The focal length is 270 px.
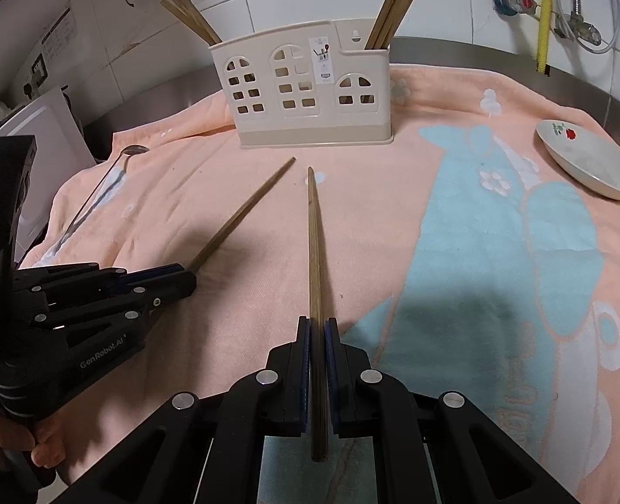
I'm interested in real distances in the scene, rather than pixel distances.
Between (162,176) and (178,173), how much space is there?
2.9 cm

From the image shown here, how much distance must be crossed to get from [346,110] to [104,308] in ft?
0.879

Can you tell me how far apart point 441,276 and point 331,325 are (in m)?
0.080

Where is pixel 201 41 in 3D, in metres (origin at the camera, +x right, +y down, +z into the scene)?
(-0.182, -0.351, 0.319)

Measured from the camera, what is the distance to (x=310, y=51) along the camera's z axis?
0.207m

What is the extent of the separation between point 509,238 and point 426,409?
155 mm

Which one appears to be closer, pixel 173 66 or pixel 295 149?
pixel 295 149

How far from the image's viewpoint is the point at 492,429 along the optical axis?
4.7cm

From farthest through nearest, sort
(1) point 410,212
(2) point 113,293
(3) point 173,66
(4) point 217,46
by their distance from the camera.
1. (3) point 173,66
2. (4) point 217,46
3. (1) point 410,212
4. (2) point 113,293

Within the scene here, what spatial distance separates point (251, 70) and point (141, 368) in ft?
0.944

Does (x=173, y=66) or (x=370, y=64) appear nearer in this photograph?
(x=370, y=64)

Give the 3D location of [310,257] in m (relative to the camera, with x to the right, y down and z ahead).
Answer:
(0.000, 0.003, 0.167)

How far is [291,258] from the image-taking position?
0.177 meters

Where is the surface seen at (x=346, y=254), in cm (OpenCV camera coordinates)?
(2.3, 0.2, 17.2)

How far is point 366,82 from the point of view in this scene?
227mm

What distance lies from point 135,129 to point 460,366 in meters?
0.616

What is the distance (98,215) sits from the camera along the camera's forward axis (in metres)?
0.290

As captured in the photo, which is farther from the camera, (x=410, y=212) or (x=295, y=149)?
(x=295, y=149)

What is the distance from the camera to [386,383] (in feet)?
0.231

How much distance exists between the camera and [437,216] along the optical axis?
0.601ft

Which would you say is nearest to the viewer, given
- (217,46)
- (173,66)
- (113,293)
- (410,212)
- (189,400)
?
(189,400)

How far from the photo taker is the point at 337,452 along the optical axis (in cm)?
9.5

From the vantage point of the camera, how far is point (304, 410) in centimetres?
6.6
